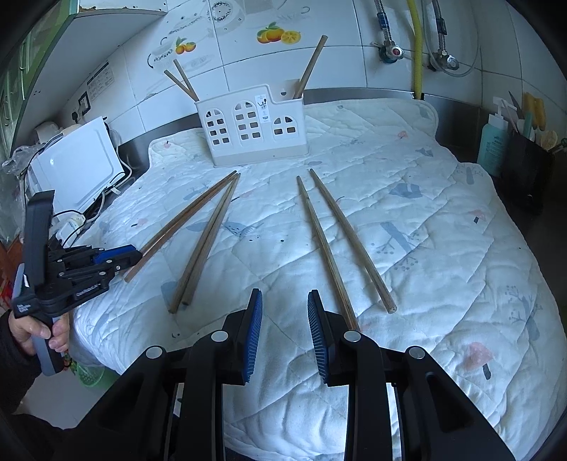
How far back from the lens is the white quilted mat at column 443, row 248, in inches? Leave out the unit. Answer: 6.4
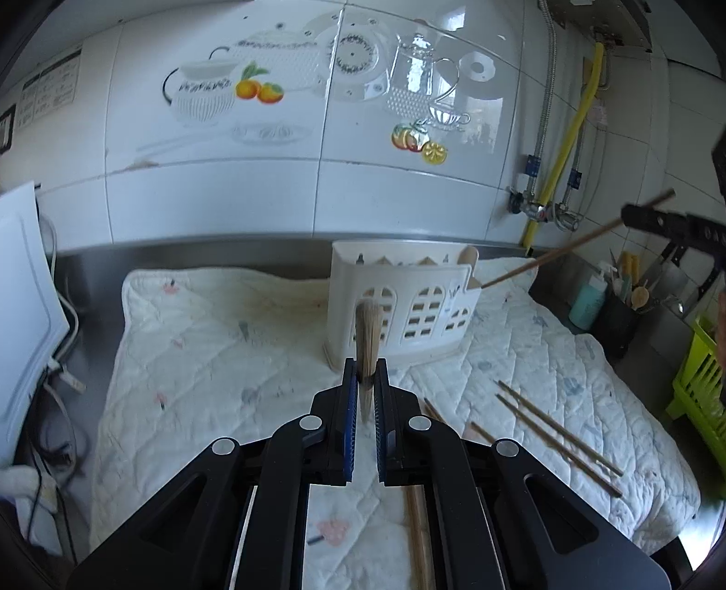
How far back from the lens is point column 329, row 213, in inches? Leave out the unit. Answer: 16.0
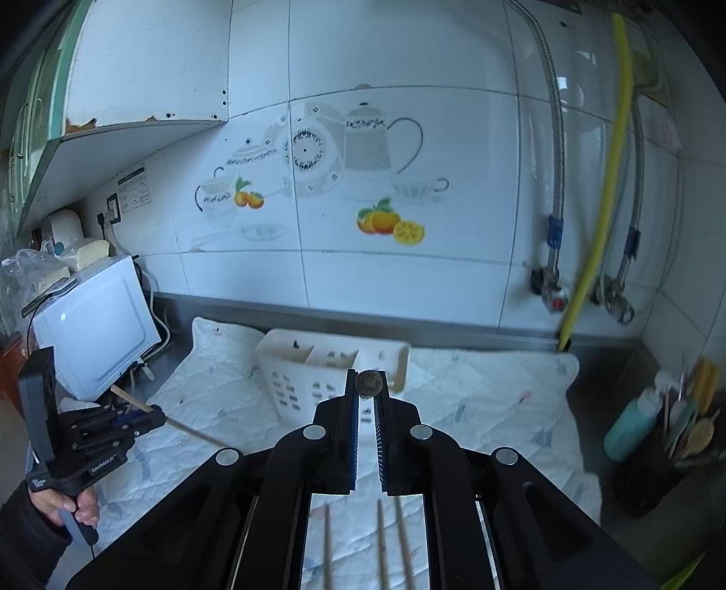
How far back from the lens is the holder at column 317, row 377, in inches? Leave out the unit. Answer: 12.7
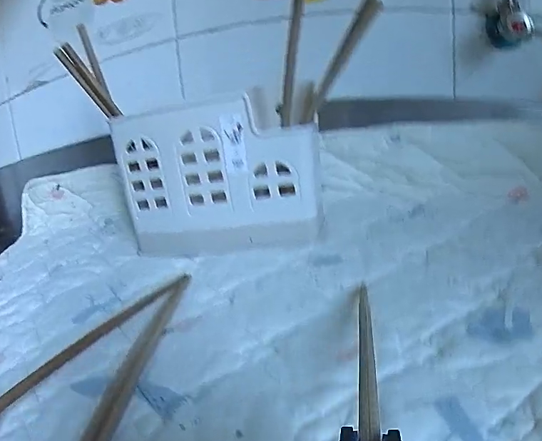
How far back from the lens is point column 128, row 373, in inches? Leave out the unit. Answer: 10.1
